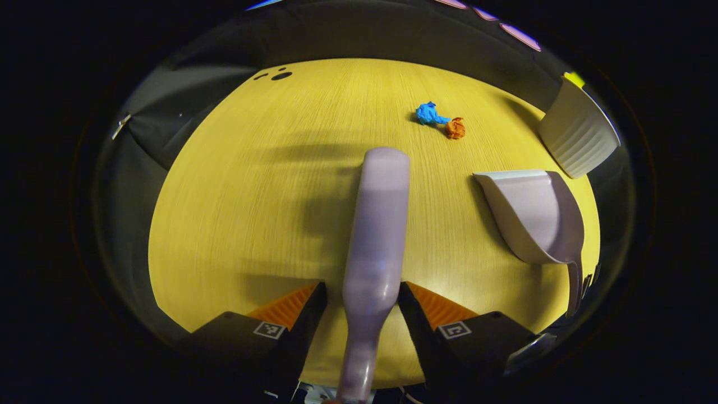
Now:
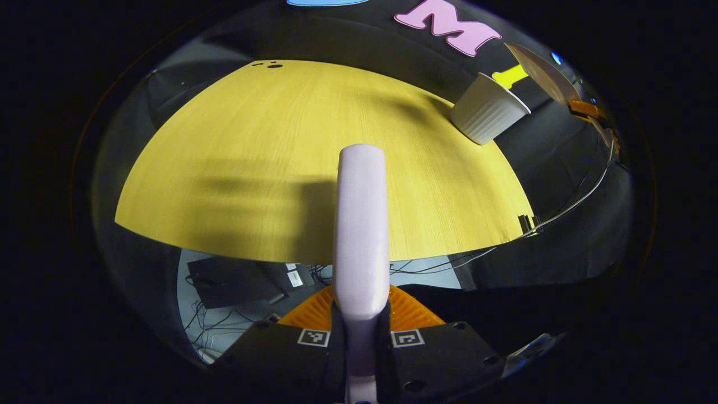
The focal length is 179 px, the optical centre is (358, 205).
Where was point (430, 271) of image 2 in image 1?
hidden
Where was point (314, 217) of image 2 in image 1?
hidden
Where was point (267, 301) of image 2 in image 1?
hidden
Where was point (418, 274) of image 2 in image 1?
hidden
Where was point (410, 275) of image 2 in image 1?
hidden
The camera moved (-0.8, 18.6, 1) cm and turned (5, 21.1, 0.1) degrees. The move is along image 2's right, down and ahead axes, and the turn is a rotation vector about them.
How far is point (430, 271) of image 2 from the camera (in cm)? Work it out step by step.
Match in image 1: hidden, so can't triangulate
Depth by eye ≈ 107.6 cm
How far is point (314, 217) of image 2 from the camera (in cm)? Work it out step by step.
Match in image 1: hidden, so can't triangulate
Depth by eye ≈ 20.0 cm
